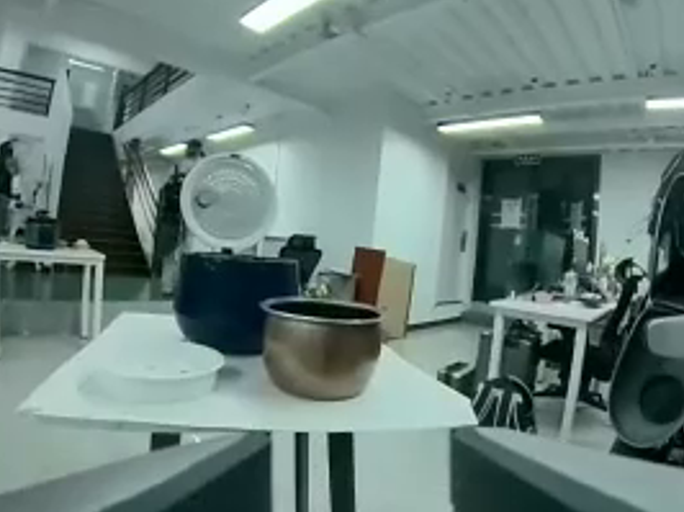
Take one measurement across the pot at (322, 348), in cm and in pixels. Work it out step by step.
True size ≈ 19.1 cm
Edge pixels: (263, 349), (379, 349)
Apparent size = 379 - 263 = 116 px
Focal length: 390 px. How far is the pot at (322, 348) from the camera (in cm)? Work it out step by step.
Distance = focal length × true size / apparent size = 390 × 19.1 / 116 = 64.2 cm
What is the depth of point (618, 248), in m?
4.502
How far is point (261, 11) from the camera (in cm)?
224.6
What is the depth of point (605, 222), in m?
4.621
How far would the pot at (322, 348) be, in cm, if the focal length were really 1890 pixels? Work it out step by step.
Distance = focal length × true size / apparent size = 1890 × 19.1 / 116 = 311.2 cm
